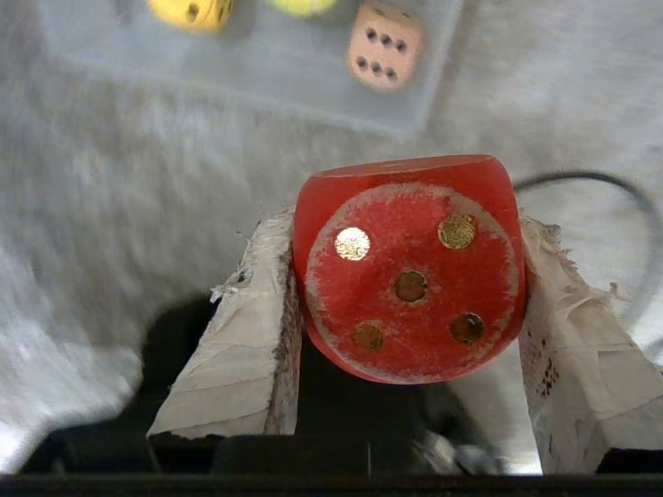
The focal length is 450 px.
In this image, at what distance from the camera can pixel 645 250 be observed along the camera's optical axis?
439mm

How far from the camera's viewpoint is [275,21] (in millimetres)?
358

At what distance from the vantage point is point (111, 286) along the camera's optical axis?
0.56m

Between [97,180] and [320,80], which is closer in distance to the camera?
[320,80]

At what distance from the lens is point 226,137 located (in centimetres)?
42.4

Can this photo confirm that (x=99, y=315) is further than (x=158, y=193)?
Yes

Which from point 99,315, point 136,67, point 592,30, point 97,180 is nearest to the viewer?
point 592,30

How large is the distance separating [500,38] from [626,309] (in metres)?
0.35

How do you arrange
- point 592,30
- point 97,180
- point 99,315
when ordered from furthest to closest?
1. point 99,315
2. point 97,180
3. point 592,30

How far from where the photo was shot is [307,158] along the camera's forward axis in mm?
426

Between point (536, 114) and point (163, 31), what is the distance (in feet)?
1.06

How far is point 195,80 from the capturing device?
395 millimetres

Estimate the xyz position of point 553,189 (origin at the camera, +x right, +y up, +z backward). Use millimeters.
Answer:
(215, 57, -412)

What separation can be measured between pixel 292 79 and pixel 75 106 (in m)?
0.20

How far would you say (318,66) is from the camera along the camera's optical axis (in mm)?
374

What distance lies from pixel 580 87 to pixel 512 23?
8.2 centimetres

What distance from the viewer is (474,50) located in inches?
13.76

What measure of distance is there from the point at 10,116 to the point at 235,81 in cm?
22.4

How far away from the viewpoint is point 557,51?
0.34 metres

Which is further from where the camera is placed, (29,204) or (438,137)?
(29,204)

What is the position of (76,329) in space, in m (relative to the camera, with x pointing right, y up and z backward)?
(-0.339, -0.109, -0.617)

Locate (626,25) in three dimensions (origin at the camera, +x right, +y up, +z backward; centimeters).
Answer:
(23.0, 17.4, -32.4)

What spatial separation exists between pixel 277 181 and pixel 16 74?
9.57 inches
